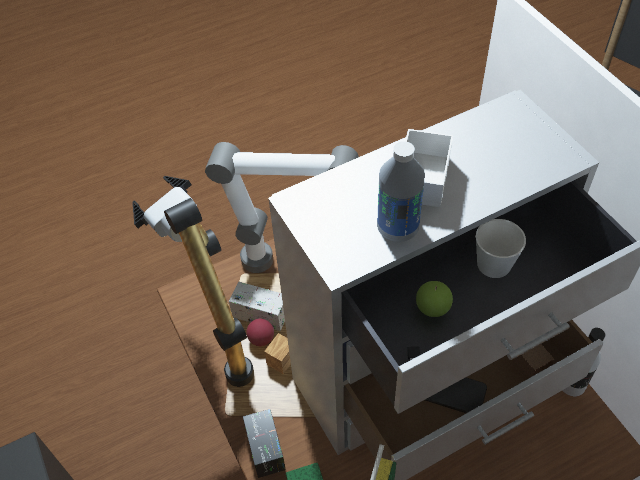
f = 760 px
Tell me the distance from the viewpoint to the box at column 264, row 443. Answer: It's roughly 5.3 feet from the lens.
Tell me the distance from the viewpoint to the cup at column 498, row 244. Answer: It's roughly 4.5 feet from the lens.
Tell me the distance from the viewpoint to the block at column 278, row 354. Answer: It's roughly 5.8 feet from the lens.
Tell me the distance from the viewpoint to the surface at column 358, row 133. Answer: It's roughly 10.9 feet from the lens.
Tell me the distance from the viewpoint to the surface at column 171, row 246. Answer: It's roughly 9.7 feet from the lens.
Tell me the distance from the viewpoint to the bottle at column 400, row 194. Answer: It's roughly 3.7 feet from the lens.
camera to the surface at column 266, row 235 distance pls Answer: The depth is 9.8 feet.
